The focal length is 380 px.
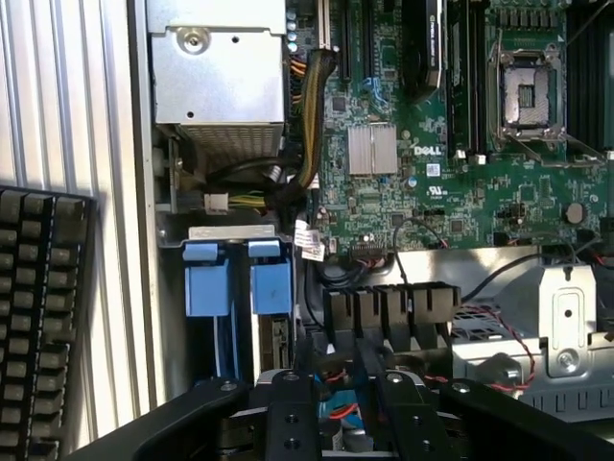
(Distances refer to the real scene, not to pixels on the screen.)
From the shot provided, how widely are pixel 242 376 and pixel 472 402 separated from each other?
18.1 centimetres

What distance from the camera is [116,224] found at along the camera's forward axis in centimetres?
34.6

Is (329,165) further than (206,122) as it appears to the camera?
Yes

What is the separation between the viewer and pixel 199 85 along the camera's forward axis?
0.18 m

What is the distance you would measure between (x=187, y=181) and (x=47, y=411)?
24.3cm

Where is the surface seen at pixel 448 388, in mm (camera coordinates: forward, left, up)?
(101, -38, -41)

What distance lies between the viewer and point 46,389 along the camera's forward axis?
12.19 inches

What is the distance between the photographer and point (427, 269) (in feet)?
1.21

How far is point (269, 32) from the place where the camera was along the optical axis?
0.612 feet

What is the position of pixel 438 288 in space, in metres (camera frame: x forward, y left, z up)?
(0.282, -0.099, -0.040)

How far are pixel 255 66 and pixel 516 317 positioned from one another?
278 millimetres

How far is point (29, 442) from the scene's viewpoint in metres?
0.31

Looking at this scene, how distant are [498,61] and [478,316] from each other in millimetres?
232

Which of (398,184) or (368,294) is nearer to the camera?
(368,294)

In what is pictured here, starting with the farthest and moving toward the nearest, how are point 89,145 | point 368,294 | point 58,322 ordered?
point 89,145, point 58,322, point 368,294

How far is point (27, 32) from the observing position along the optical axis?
329 mm

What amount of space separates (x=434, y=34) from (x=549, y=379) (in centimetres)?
27.7

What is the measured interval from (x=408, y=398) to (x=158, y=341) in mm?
132

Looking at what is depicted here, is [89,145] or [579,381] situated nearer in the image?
[579,381]

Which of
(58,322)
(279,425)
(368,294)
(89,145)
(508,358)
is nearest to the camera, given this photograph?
(279,425)

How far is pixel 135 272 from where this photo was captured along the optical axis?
0.35 m

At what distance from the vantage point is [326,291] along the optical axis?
291 mm

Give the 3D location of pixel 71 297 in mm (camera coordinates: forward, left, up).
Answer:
(315, 198, -53)
